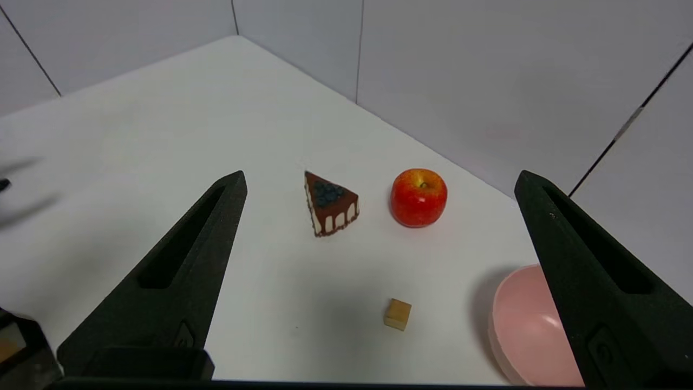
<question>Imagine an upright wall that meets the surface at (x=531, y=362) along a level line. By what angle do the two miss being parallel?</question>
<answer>88°</answer>
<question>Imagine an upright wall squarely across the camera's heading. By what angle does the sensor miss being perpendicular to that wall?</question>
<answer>41°</answer>
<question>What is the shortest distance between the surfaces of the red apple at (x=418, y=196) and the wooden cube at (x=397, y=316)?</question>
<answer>4 inches</answer>
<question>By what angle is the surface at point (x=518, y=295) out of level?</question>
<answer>62°</answer>
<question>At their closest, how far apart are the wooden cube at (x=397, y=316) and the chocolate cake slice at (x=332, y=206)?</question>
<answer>5 inches</answer>
